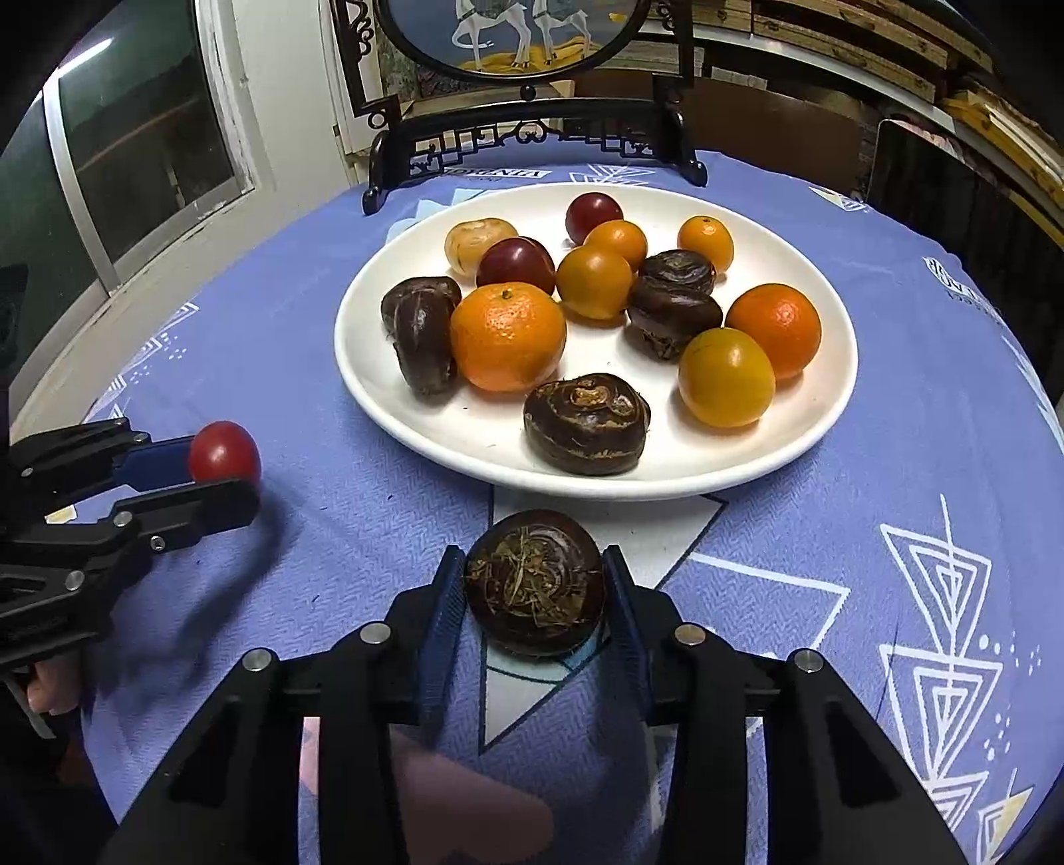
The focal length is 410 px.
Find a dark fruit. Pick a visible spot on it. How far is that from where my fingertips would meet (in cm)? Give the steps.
Where the fingertips would meet: at (538, 566), depth ≈ 12.9 cm
Dark fruit: at (585, 424), depth ≈ 12.5 cm
Forward = object depth - fingertip depth = 12.5 - 12.9 = -0.4 cm
Right of the fingertips ≈ 1.4 cm
Down from the fingertips ≈ -4.5 cm
Straight-line distance = √(forward² + right² + down²) = √((-0.4)² + 1.4² + (-4.5)²) = 4.7 cm
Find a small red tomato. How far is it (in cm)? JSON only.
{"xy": [223, 448], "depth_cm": 10.7}
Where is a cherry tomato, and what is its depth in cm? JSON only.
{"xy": [592, 208], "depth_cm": 21.4}
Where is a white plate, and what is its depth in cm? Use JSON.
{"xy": [474, 434], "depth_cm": 15.4}
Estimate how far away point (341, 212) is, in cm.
38.5
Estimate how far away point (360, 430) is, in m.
0.17
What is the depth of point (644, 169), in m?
0.40
